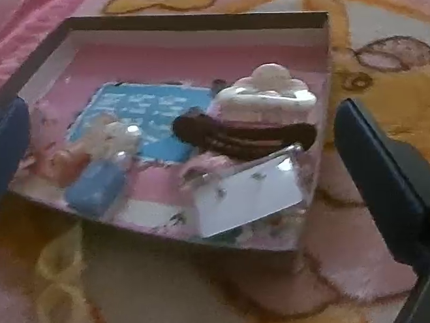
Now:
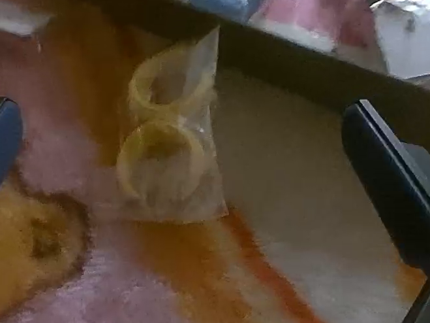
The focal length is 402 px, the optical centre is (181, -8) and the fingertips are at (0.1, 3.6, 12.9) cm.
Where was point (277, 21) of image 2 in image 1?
[139, 200]
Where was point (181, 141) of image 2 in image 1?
[68, 296]
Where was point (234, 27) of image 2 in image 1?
[88, 221]
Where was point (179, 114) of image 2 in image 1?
[64, 280]
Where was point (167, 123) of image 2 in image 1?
[59, 286]
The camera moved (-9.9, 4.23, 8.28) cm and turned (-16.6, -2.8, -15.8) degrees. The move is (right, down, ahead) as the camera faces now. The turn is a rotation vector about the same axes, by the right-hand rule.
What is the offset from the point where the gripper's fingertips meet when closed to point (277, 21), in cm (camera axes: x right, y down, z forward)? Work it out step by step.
In image 1: (139, 200)
Lens distortion: too large to triangulate
Depth ≈ 21.6 cm
Right of the camera = (x - centre x) × depth / focal length = (277 - 181) × 21.6 / 402 = 5.2 cm
Down from the camera = (y - centre y) × depth / focal length = (21 - (-8)) × 21.6 / 402 = 1.6 cm
Offset = (right, down, depth) - fingertips = (5.2, 1.6, 21.6) - (0.1, 3.6, 12.9) = (5.1, -2.0, 8.7) cm
Would the fingertips close on that exact spot? no
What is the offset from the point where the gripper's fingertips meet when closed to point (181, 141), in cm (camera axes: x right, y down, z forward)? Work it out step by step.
In image 1: (68, 296)
Lens distortion: too large to triangulate
Depth ≈ 14.8 cm
Right of the camera ≈ 0.0 cm
Down from the camera ≈ 5.8 cm
Offset = (right, down, depth) - fingertips = (0.0, 5.8, 14.8) - (0.1, 3.6, 12.9) = (-0.1, 2.2, 1.9) cm
Would the fingertips close on that exact spot? no
